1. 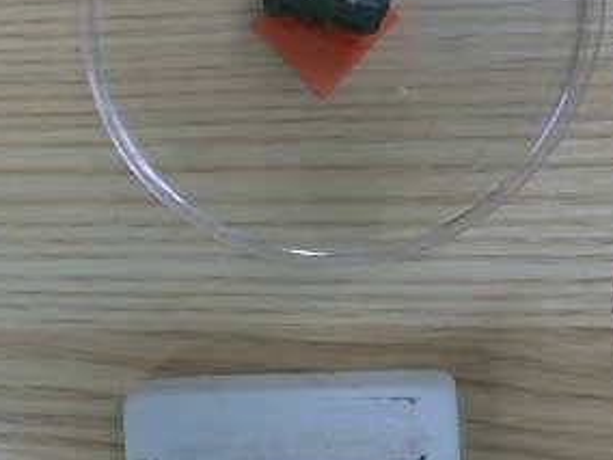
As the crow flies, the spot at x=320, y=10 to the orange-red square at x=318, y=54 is 1.4 centimetres.
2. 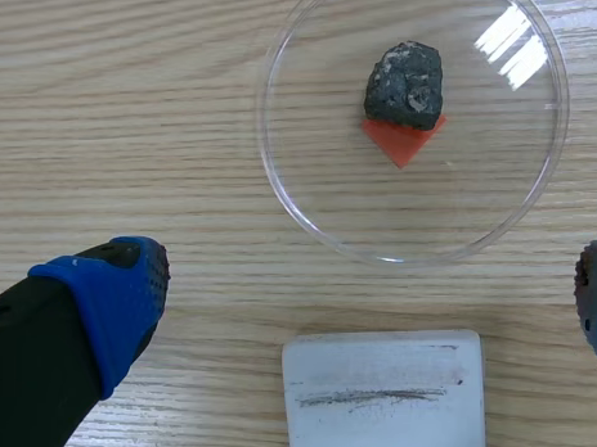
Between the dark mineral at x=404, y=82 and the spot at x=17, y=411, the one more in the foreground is the spot at x=17, y=411.
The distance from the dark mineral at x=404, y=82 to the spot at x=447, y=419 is 10.0 centimetres.
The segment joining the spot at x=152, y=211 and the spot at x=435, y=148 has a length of 9.8 centimetres.
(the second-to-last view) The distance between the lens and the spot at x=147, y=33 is 16.3 centimetres.
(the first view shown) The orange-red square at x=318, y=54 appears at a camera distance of 16.1 centimetres.
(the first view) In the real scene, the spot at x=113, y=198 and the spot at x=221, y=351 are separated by 3.7 centimetres, point to point.
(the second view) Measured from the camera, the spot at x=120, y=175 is 18.2 centimetres away.
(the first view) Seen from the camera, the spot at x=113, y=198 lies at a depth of 16.6 centimetres.
